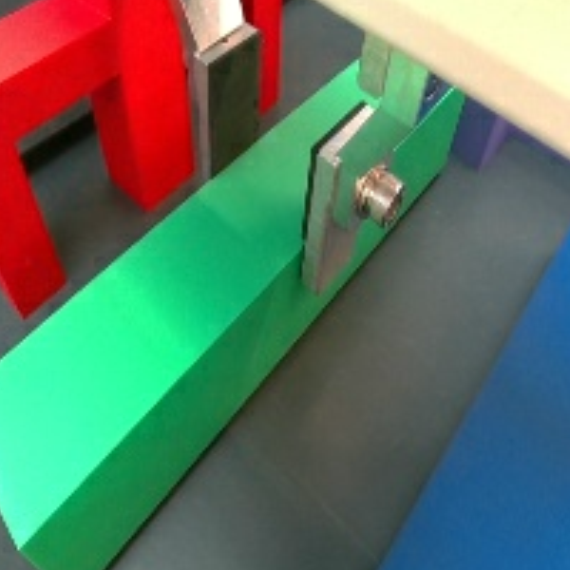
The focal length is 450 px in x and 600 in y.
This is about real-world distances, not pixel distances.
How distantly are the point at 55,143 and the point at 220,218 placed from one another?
0.449 feet

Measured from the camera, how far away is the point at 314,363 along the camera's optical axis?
0.16m

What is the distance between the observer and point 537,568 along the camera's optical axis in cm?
9.5

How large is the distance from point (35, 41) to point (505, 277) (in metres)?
0.18

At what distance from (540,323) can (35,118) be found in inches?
6.27

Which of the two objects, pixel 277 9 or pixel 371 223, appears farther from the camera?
pixel 277 9

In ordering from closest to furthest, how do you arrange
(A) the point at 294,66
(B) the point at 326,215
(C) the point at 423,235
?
(B) the point at 326,215
(C) the point at 423,235
(A) the point at 294,66

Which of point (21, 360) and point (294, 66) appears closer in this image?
point (21, 360)

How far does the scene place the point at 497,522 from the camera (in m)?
0.10

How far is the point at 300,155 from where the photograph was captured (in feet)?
0.49

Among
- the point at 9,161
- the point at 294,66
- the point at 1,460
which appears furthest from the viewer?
the point at 294,66

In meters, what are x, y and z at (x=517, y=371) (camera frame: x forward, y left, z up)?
(0.120, -0.060, -0.017)

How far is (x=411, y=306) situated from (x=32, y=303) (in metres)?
0.15

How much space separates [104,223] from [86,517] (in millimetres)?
117

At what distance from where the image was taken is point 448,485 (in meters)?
0.10

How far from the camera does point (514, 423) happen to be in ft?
0.37

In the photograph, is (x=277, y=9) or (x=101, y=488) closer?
(x=101, y=488)

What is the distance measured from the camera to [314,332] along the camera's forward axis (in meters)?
0.17

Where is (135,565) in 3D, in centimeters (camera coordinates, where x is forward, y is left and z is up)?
(12.3, 4.3, -6.1)

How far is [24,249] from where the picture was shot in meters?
0.15

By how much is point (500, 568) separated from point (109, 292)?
0.10 m

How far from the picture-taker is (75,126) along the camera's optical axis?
0.22 m

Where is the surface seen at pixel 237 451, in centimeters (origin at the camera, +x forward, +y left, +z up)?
(14.3, 1.5, -4.1)
